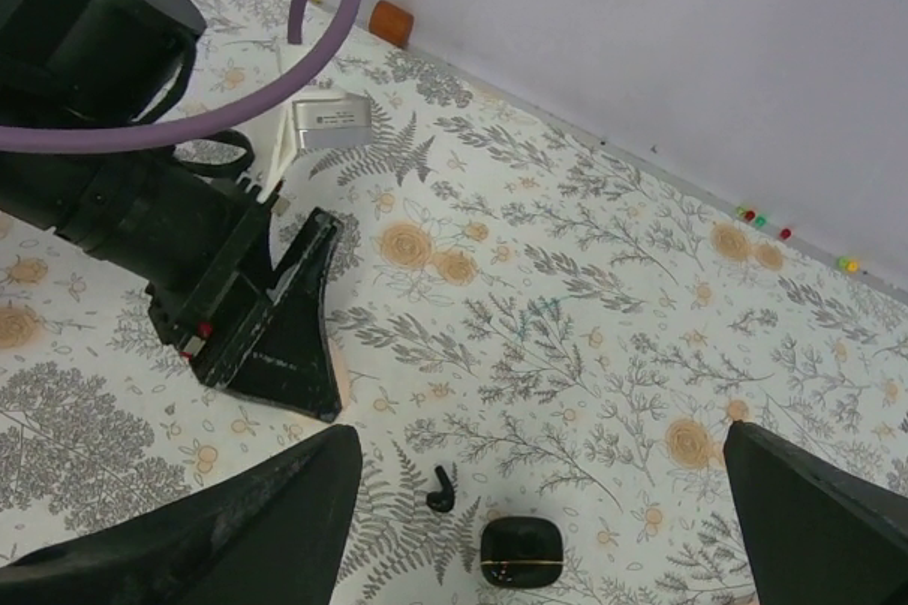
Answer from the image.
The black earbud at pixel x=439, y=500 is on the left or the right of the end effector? left
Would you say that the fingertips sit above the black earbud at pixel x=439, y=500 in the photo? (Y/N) Y
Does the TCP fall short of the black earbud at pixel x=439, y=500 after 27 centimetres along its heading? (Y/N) N
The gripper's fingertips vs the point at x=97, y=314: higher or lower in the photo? lower
